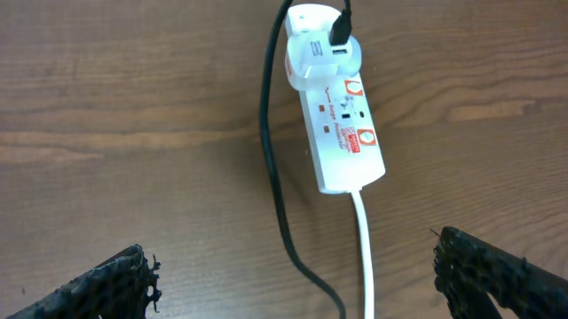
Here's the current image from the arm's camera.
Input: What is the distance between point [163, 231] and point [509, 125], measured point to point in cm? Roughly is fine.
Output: 40
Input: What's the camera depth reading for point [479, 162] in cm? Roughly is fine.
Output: 32
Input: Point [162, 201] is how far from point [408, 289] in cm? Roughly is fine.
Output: 24
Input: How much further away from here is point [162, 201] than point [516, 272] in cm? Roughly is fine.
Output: 20
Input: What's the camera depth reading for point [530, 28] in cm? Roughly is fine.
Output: 39
